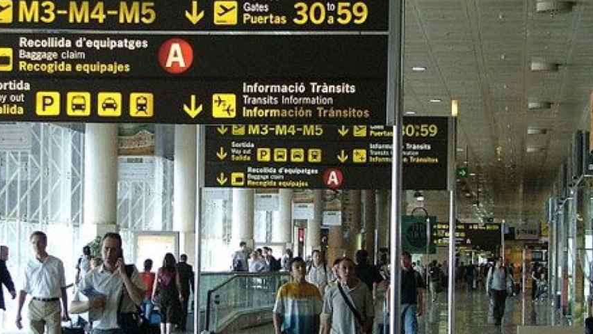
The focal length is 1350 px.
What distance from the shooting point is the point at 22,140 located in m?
25.9

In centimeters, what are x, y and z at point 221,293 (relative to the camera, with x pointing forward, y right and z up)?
(3048, -169, -286)

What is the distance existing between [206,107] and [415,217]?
17.3m

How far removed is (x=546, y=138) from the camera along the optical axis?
48655 millimetres

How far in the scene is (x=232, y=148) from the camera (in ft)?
75.2

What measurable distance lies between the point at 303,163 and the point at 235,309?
10626 millimetres

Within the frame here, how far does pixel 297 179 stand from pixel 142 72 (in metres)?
10.5

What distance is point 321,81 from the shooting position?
11272 mm

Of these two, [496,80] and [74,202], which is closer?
[496,80]

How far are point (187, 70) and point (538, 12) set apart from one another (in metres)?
13.6

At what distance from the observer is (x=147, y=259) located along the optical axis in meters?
25.4

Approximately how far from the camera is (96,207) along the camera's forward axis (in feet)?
110

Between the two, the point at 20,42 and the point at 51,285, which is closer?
the point at 20,42

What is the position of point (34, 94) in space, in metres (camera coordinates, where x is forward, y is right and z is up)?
(11.93, -2.30, 0.64)

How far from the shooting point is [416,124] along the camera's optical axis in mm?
22879

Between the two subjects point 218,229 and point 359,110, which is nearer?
point 359,110

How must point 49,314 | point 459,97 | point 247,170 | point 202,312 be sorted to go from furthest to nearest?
point 459,97 → point 202,312 → point 247,170 → point 49,314

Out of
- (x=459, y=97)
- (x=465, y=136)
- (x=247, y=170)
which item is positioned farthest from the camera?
(x=465, y=136)

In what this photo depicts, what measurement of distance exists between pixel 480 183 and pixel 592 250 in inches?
2366

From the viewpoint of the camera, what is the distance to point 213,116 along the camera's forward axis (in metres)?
11.6

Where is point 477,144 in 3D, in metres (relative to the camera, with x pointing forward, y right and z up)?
(52.90, 7.11, 0.89)

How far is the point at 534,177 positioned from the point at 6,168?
39.1 m

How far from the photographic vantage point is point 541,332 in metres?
14.9
